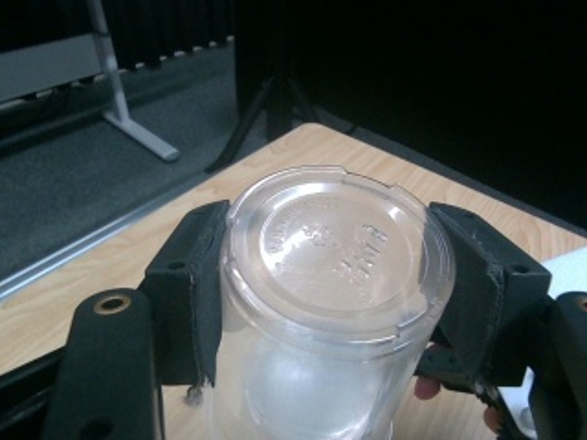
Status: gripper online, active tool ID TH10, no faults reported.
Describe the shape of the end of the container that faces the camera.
The end facing the camera is round.

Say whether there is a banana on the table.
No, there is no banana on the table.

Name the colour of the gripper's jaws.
Black

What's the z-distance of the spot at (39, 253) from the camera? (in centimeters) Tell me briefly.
118 centimeters.

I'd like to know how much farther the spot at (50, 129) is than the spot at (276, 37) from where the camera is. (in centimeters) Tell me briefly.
Close to 33 centimeters.

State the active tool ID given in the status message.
TH10

